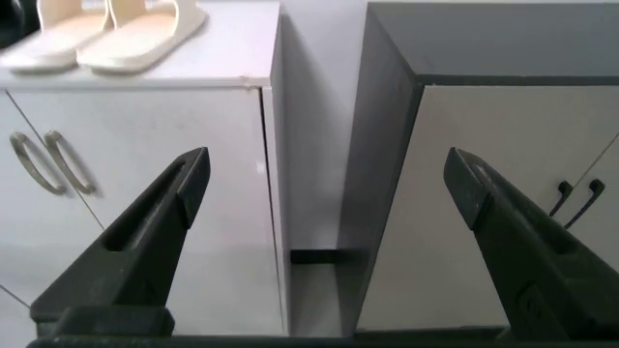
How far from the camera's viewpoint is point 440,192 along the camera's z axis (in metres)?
0.56

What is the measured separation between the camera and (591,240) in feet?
2.22

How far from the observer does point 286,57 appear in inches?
26.80

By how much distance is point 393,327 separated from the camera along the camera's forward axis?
100.4cm

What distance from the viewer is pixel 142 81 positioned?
0.36 m
